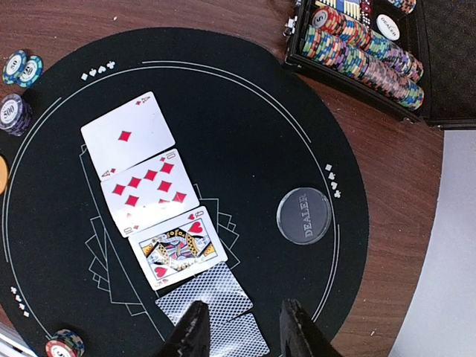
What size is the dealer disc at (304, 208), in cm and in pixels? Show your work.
Physical size: about 6.1 cm
Edges: (304, 187), (304, 245)
Size in the image = 245 - 187 = 58 px
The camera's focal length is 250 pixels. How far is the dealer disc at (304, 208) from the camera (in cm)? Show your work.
Depth = focal length * physical size / size in the image = 250 * 6.1 / 58 = 26.3 cm
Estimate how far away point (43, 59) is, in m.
0.212
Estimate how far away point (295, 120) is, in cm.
26.6
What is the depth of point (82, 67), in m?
0.221
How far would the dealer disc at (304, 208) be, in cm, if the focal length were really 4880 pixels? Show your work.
Depth = focal length * physical size / size in the image = 4880 * 6.1 / 58 = 513.2 cm
